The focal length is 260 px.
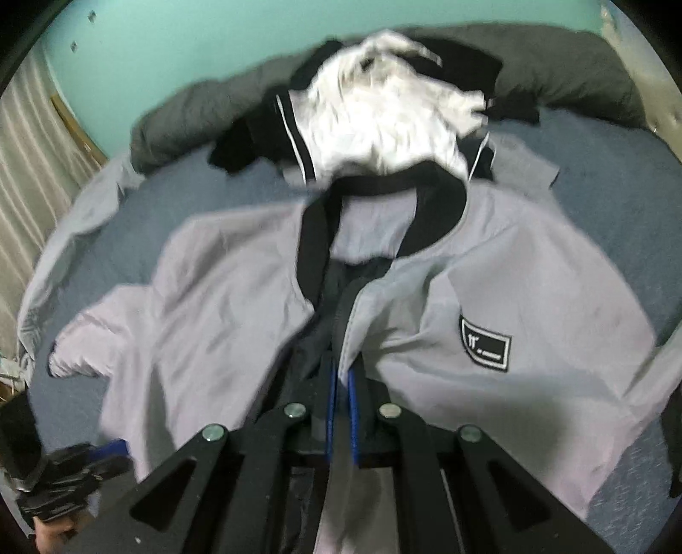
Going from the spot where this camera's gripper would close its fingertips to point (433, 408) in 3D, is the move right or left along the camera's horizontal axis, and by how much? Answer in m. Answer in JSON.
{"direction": "right", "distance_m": 0.047}

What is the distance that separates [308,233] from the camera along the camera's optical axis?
0.920 feet

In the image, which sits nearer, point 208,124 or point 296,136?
point 296,136

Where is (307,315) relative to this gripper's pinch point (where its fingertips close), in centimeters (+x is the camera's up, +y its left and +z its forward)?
(1.7, 3.1, 10.0)

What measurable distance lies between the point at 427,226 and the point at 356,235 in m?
0.077

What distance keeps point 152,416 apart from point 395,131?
45.4 cm

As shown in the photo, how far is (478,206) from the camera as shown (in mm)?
226

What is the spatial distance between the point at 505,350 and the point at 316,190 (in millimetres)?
310

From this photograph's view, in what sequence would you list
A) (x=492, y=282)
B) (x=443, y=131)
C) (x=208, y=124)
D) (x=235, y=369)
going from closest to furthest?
(x=492, y=282), (x=235, y=369), (x=443, y=131), (x=208, y=124)

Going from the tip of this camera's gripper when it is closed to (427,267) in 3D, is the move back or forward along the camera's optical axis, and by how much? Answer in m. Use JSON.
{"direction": "forward", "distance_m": 0.032}

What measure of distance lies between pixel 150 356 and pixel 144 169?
973 millimetres

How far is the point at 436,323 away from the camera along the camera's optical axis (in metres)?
0.143

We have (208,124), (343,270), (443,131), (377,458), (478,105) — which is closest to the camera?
(377,458)

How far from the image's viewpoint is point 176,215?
473 mm

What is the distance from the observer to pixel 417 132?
0.973ft

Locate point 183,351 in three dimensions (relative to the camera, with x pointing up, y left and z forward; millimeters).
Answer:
(-61, 164, 234)

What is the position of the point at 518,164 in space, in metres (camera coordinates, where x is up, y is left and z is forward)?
(0.182, -0.251, 0.276)

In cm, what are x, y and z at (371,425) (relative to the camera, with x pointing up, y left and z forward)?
(-4.0, -0.9, 7.2)

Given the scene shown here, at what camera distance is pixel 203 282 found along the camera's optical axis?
10.97 inches

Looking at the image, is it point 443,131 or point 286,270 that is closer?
point 286,270

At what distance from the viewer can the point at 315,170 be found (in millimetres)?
333

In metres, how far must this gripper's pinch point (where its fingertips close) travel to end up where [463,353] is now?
0.070

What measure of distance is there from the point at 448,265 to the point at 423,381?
7.6cm

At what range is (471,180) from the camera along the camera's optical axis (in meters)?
0.246

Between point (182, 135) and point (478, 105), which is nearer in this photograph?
point (478, 105)

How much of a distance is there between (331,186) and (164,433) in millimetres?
326

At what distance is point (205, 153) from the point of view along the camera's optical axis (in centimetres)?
65.5
